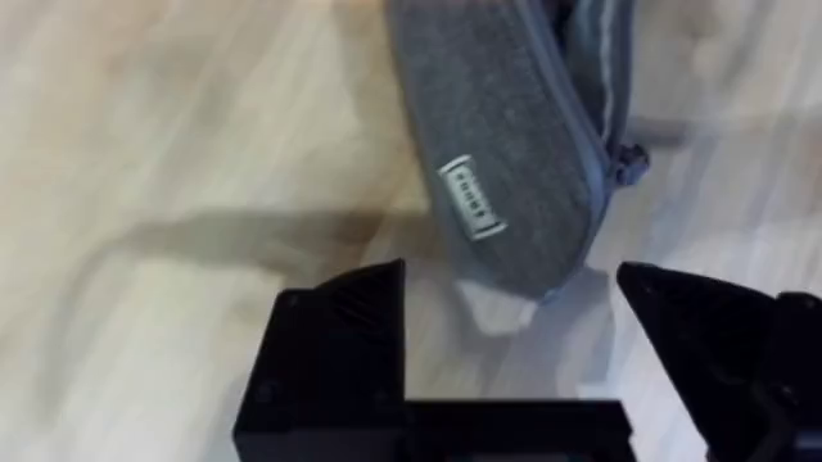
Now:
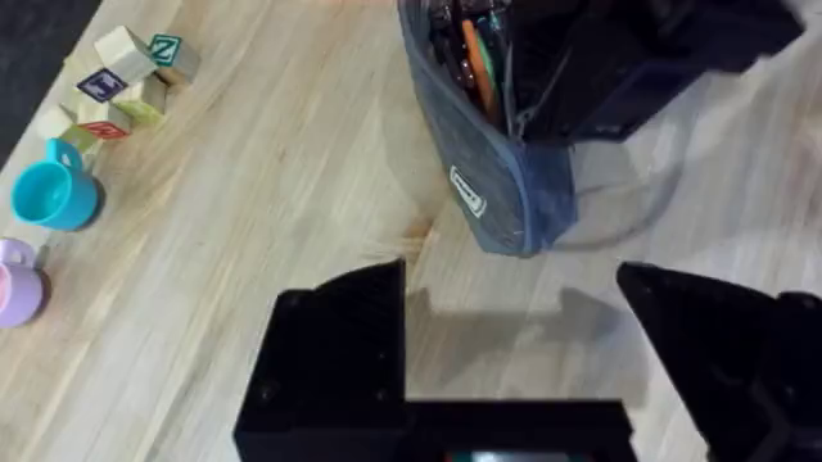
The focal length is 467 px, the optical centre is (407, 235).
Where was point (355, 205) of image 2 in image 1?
[254, 177]
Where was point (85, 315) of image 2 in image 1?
out of view
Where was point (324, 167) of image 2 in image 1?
[203, 100]
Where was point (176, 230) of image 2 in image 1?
out of view
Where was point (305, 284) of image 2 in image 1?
[152, 301]
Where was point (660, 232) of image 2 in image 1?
hidden
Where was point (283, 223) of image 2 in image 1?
[116, 189]
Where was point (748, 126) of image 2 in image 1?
[768, 157]
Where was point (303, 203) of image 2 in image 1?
[159, 158]
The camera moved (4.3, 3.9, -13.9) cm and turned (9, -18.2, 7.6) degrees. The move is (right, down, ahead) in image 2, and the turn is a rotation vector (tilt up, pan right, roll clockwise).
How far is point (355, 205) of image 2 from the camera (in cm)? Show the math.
Match in image 1: (254, 177)
Lens distortion: small
Corrected for the turn = (254, 177) rotated by (-9, 18.2, -7.6) degrees = (407, 262)
Shift in y = 262 - 205 = 57 px
Pixels from centre = 262 - 235 = 27 px
Depth = (focal length * move down - pixels from centre * move ahead) / shift = (467 * 3.9 - 27 * (-13.9)) / 57 = (1821.3 - (-375.3)) / 57 = 2196.6 / 57 = 38.5 cm
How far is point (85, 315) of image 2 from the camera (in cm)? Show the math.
Match in image 1: out of view, so can't triangulate
Depth by eye ~ 39.8 cm
